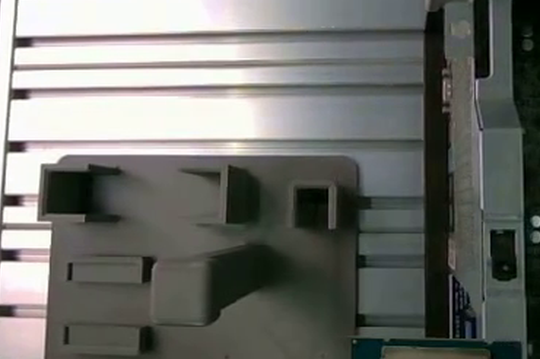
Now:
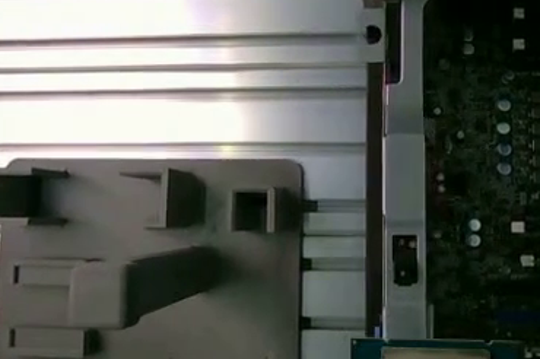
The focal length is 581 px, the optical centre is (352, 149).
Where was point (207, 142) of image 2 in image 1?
[258, 138]
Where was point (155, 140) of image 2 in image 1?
[207, 137]
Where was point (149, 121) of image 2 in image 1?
[201, 118]
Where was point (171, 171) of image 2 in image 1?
[230, 167]
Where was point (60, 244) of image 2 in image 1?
[113, 241]
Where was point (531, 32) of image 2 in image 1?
out of view
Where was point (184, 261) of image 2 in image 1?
[246, 258]
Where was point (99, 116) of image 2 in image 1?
[150, 112]
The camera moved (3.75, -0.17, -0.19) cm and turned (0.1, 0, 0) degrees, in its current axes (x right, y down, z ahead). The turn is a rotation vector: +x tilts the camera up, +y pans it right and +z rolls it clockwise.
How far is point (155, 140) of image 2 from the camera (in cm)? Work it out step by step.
In image 1: (207, 137)
Lens distortion: small
Without the rotation = (207, 137) rotated by (-0.1, 0, 0) degrees = (207, 138)
Disparity in x = 207 - 155 = 52 px
Pixels from centre = 207 - 352 = -145 px
Depth = (focal length × move right - pixels from centre × move ahead) / disparity = (581 × 3.75 - (-145) × (-0.19)) / 52 = (2178.75 - 27.55) / 52 = 2151.2 / 52 = 41.4 cm
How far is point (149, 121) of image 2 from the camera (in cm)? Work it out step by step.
In image 1: (201, 118)
Lens distortion: small
Without the rotation = (201, 118) rotated by (-0.1, 0, 0) degrees = (201, 119)
Disparity in x = 201 - 149 = 52 px
Pixels from centre = 201 - 352 = -151 px
Depth = (focal length × move right - pixels from centre × move ahead) / disparity = (581 × 3.75 - (-151) × (-0.19)) / 52 = (2178.75 - 28.69) / 52 = 2150.06 / 52 = 41.3 cm
